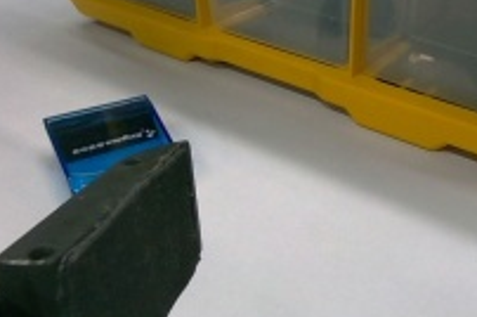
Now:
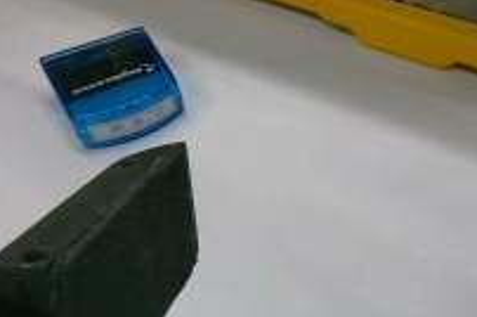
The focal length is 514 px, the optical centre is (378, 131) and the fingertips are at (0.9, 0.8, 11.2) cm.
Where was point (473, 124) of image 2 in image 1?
[462, 203]
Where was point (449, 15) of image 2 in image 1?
[442, 100]
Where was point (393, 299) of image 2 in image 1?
out of view
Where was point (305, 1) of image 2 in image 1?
[305, 81]
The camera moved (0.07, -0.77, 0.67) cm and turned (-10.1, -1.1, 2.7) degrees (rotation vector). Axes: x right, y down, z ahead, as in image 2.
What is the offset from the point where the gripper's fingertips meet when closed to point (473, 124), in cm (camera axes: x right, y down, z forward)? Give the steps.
Same point in image 1: (462, 203)
Lens distortion: small
With the camera's turn undone = (462, 203) rotated by (10.1, 1.1, -2.7) degrees = (473, 108)
Shift in y = 108 − 124 = -16 px
Pixels from centre = 108 − 131 = -23 px
Depth = (focal length × move down − pixels from centre × move ahead) / shift = (514 × (-0.77) − (-23) × 0.67) / (-16) = (-395.78 − (-15.41)) / (-16) = -380.37 / (-16) = 23.8 cm
Right of the camera = (x − centre x) × depth / focal length = (473 − 378) × 23.8 / 514 = 4.4 cm
Down from the camera = (y − centre y) × depth / focal length = (124 − 131) × 23.8 / 514 = -0.3 cm
Offset = (right, down, depth) − fingertips = (4.4, -0.3, 23.8) − (0.9, 0.8, 11.2) = (3.5, -1.1, 12.6) cm
Between the fingers? no
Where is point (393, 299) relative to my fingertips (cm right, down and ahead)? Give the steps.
Same point in image 1: out of view, so can't triangulate
Estimated depth ≈ 17.2 cm
Right of the camera = (x − centre x) × depth / focal length = (393 − 378) × 17.2 / 514 = 0.5 cm
Down from the camera = (y − centre y) × depth / focal length = (299 − 131) × 17.2 / 514 = 5.6 cm
Offset = (right, down, depth) − fingertips = (0.5, 5.6, 17.2) − (0.9, 0.8, 11.2) = (-0.4, 4.8, 6.0) cm
Between the fingers? no
